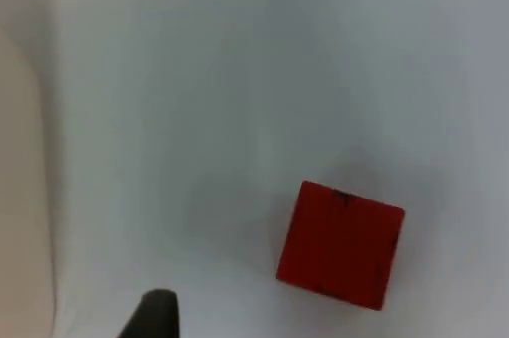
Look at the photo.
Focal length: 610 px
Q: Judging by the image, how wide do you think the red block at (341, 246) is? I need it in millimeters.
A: 48
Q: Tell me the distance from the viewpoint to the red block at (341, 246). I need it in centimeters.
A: 28.1
